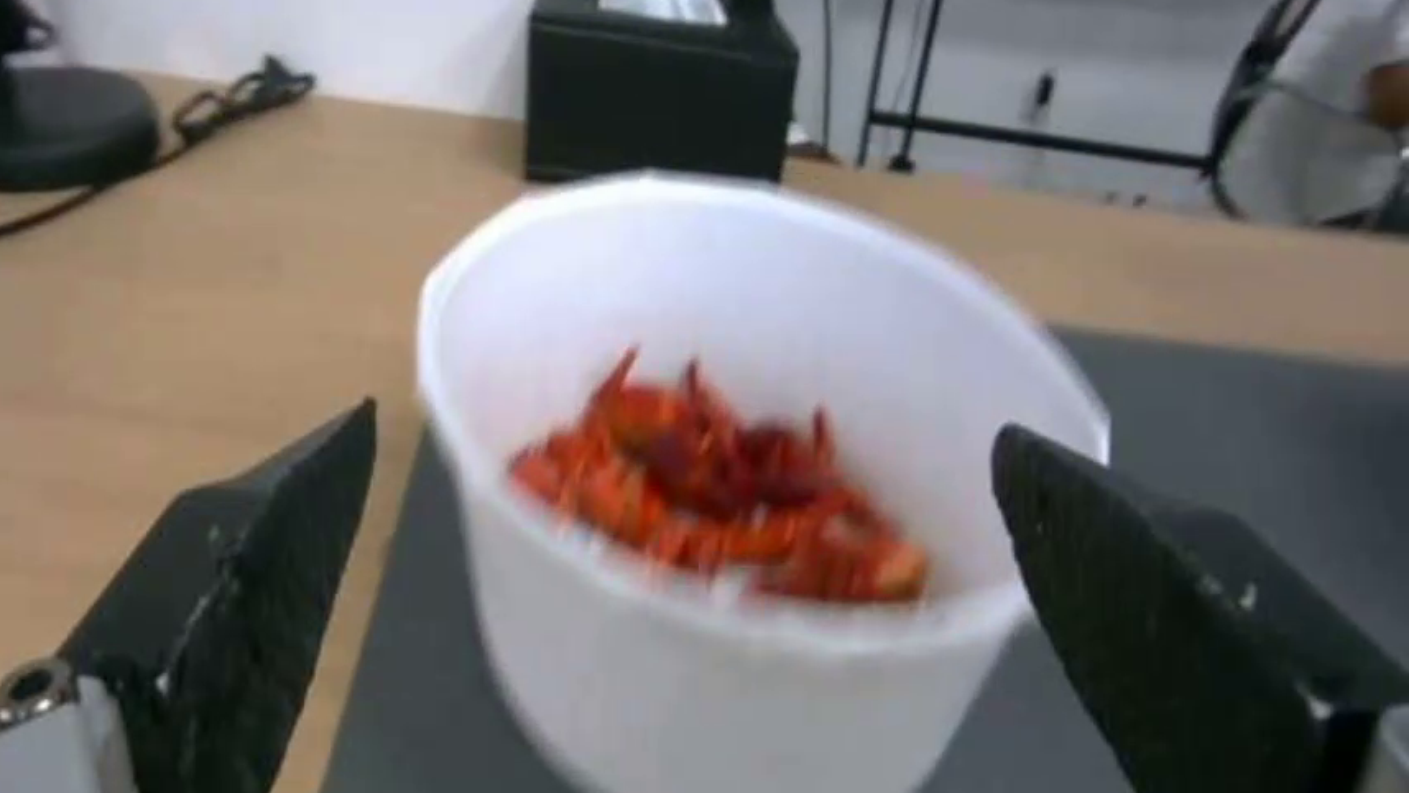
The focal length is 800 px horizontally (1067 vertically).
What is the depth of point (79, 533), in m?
0.337
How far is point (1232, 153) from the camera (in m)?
2.015
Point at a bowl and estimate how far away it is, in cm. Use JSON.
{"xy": [750, 517], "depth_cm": 33.4}
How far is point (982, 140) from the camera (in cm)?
299.2
